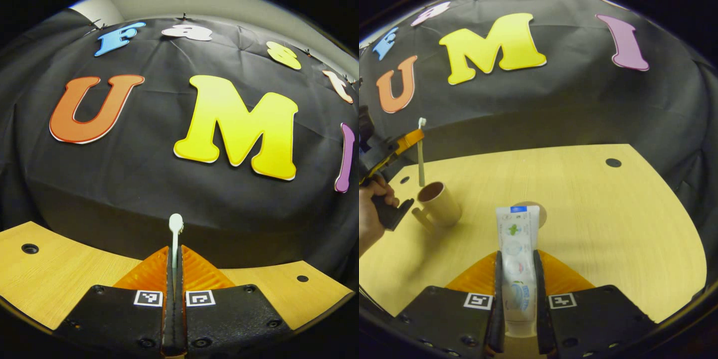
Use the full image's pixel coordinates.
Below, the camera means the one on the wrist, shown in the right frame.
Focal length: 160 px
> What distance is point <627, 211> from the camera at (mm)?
Depth: 312 mm.
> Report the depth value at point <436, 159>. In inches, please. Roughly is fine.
Looks like 24 in.
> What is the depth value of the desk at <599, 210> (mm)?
Its depth is about 327 mm.
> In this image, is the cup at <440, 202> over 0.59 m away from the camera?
no
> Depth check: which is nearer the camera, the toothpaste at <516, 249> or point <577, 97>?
The toothpaste at <516, 249>, it seems.
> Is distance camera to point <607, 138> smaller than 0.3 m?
no
